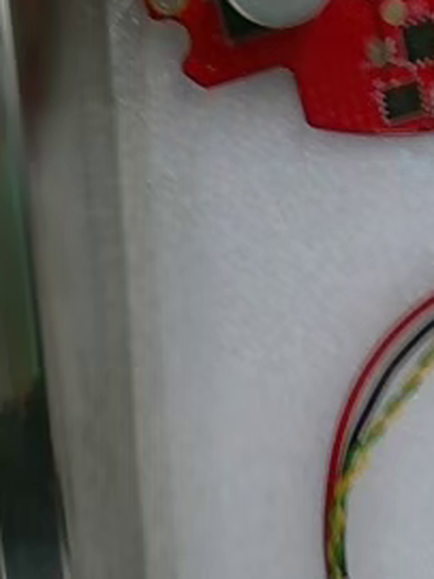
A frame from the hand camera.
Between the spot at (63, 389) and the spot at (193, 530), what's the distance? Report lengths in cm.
4.4 centimetres

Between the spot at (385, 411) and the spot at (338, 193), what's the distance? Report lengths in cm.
3.8 centimetres

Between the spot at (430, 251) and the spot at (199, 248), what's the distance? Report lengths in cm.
3.7 centimetres

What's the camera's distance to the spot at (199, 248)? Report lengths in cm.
14.1 centimetres

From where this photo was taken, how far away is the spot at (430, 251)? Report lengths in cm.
14.0 centimetres

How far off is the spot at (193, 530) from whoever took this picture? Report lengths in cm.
15.0 centimetres

